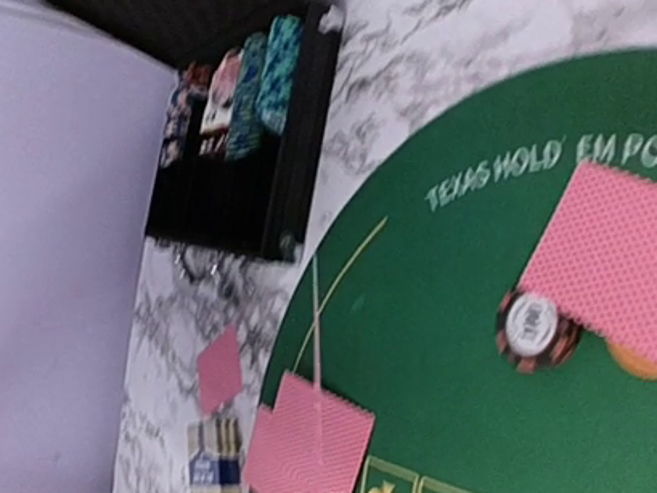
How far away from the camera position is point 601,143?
0.221 m

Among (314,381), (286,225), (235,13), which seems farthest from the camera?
(235,13)

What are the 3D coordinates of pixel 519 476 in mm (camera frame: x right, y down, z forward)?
(87, 104, 227)

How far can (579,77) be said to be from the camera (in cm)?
23.5

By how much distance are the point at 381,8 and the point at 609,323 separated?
280 millimetres

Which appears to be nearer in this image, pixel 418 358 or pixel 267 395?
pixel 418 358

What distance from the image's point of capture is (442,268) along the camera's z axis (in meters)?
0.290

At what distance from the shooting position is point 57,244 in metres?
0.689

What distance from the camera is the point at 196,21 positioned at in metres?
0.518

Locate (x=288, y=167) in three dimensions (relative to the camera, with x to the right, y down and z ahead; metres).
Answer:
(-0.029, -0.056, 0.392)

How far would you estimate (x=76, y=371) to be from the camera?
2.371 feet

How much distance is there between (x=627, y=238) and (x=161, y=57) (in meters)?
0.563

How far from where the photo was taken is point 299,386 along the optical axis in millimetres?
360

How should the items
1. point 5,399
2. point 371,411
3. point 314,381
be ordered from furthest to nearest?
point 5,399 > point 314,381 > point 371,411

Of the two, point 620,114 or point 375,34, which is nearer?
point 620,114

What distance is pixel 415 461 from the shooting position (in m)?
0.279

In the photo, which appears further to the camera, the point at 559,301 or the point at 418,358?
the point at 418,358

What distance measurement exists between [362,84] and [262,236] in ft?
0.423

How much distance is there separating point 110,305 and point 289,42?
1.636ft

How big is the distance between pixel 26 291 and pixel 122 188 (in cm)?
19.6

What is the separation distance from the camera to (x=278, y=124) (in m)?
0.416

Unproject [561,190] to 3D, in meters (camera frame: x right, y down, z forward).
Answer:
(0.106, -0.025, 0.237)

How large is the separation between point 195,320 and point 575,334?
16.30 inches
